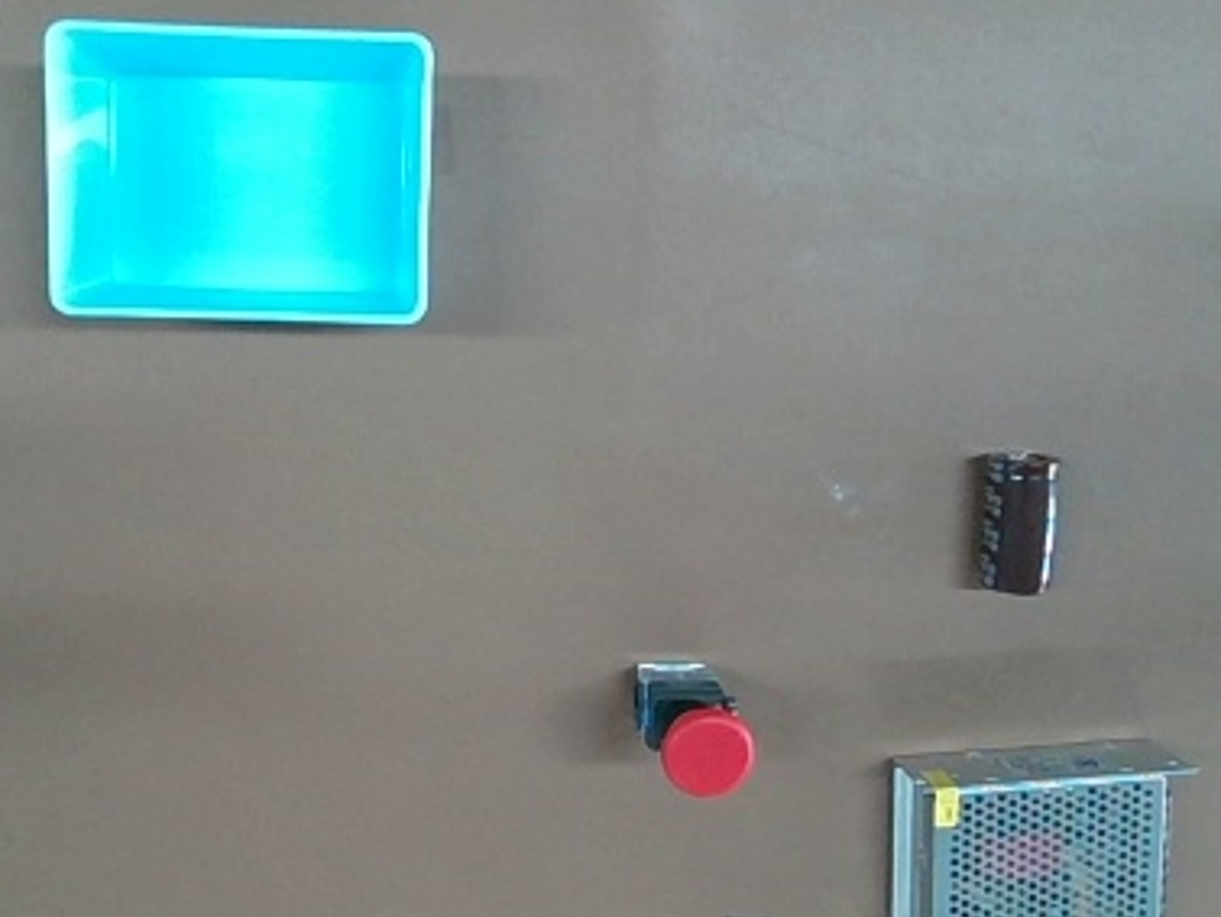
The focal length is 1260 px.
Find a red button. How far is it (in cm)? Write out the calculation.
Pixel: (704, 750)
Opposite edges: (662, 751), (753, 751)
Apparent span = 753 - 662 = 91 px
Real span: about 3.8 cm
Distance from the camera = focal length * real span / apparent span = 1260 * 3.8 / 91 = 52.6 cm
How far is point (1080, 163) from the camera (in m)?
0.55
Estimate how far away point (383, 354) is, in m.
0.56
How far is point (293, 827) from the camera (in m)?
0.59
